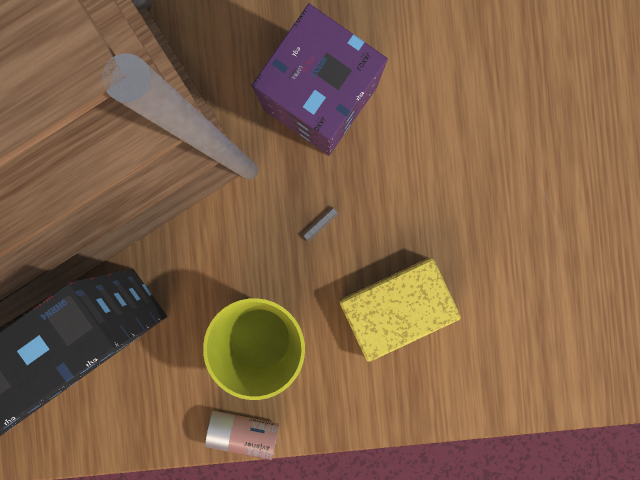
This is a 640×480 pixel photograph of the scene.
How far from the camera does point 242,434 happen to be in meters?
1.00

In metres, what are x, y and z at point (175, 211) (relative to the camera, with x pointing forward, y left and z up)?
(1.021, 0.130, 0.026)

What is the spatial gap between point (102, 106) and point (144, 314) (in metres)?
0.37

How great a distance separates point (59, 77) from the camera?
0.39m

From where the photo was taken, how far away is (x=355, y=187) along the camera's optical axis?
103.4cm

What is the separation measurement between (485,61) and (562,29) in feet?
0.25

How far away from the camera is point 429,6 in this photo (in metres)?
1.03

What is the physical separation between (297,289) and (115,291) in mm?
198

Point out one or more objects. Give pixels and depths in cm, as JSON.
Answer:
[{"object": "battery", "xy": [241, 435], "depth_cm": 100.4}]

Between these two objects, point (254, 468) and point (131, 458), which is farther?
point (254, 468)

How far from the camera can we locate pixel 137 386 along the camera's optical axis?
3.401 ft

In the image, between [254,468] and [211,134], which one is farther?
[254,468]

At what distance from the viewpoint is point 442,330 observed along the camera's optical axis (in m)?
1.03

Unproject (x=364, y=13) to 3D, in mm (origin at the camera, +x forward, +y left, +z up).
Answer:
(1032, -40, 205)

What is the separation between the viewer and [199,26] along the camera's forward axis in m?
1.03

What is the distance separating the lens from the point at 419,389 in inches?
40.78

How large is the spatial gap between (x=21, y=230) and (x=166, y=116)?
7.09 inches

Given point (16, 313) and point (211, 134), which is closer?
point (211, 134)
